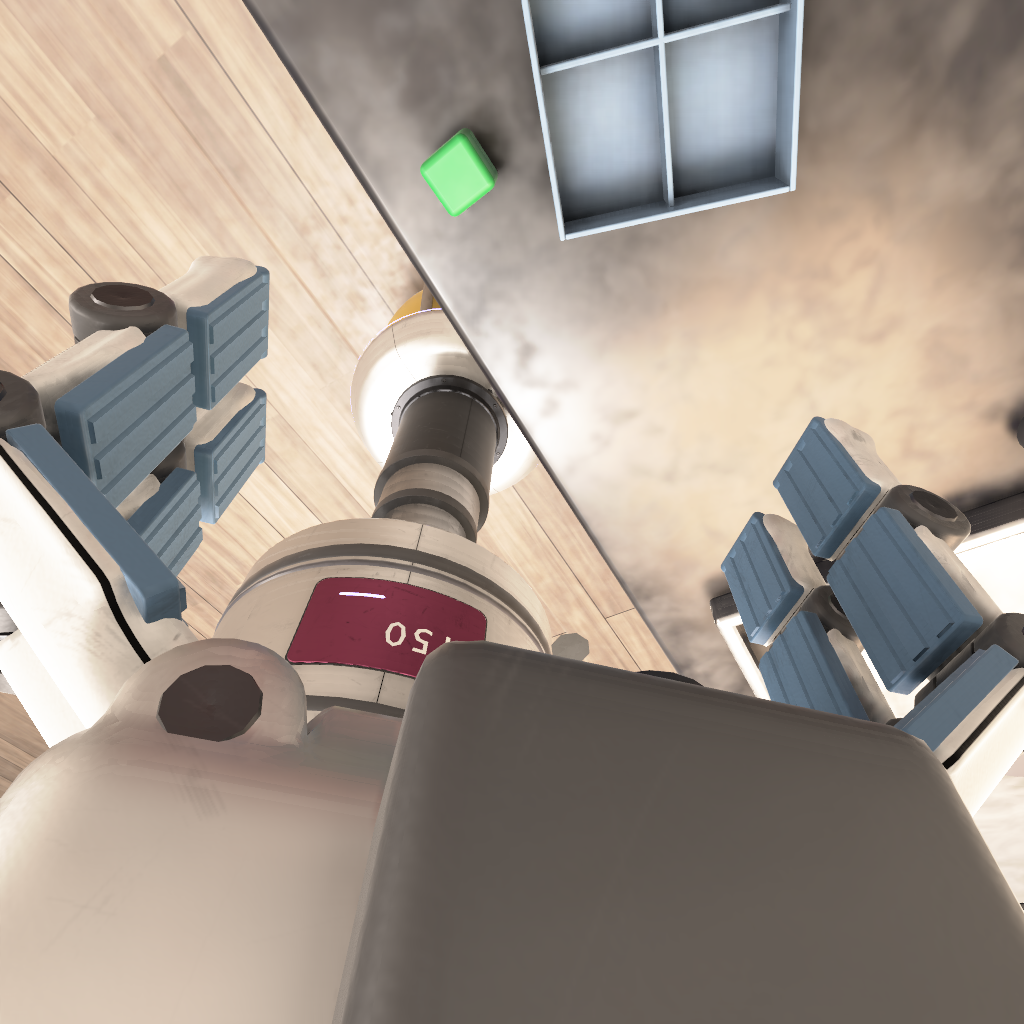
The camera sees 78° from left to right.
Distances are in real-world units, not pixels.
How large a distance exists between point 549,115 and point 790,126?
0.389 ft

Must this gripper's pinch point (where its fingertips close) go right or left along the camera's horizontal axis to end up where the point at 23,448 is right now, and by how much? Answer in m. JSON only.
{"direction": "left", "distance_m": 0.058}

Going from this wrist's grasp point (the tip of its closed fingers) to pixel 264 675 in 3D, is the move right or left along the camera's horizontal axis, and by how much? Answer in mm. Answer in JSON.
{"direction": "left", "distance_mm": 25}

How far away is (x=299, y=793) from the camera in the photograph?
0.046m

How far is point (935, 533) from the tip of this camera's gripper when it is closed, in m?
0.084

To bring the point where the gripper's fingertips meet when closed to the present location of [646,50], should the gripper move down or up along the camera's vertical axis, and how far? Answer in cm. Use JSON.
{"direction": "up", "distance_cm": 20.8}

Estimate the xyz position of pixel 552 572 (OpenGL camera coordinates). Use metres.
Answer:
(0.115, -0.172, -1.787)

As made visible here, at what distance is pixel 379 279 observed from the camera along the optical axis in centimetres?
131.5

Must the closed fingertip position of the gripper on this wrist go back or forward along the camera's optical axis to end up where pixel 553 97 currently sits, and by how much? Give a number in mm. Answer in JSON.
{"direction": "forward", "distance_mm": 172}

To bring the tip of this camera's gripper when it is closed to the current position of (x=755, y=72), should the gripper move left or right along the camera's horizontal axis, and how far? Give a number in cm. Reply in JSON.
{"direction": "right", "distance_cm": 11.7}

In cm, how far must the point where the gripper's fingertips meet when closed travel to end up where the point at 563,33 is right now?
26.6

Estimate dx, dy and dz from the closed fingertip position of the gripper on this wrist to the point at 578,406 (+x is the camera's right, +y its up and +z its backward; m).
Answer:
(0.042, 0.054, -0.281)

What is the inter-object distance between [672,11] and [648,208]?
3.32 inches

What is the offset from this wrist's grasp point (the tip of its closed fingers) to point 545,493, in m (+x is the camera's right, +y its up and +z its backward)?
(0.083, 0.030, -1.475)

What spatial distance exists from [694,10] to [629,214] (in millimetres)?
90

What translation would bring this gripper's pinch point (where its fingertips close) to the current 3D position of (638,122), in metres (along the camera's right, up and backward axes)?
(0.062, 0.184, -0.177)

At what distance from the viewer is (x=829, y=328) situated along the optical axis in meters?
0.390

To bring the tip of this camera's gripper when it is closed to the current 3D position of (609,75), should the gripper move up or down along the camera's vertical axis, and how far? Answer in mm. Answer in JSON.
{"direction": "up", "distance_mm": 200}

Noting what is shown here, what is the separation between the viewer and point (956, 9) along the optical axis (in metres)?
0.296

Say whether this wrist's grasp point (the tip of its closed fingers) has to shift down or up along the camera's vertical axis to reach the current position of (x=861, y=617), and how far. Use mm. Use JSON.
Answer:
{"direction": "down", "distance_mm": 37}
